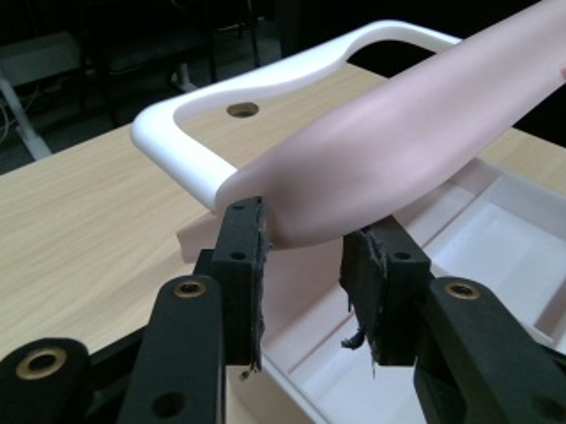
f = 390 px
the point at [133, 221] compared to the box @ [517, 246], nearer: box @ [517, 246]
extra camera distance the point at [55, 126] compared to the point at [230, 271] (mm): 1629
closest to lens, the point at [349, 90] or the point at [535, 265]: point at [535, 265]
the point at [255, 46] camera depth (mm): 2157
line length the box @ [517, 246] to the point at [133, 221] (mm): 356
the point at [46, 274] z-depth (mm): 363
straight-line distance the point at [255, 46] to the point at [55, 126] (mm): 1126
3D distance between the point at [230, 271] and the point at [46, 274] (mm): 366
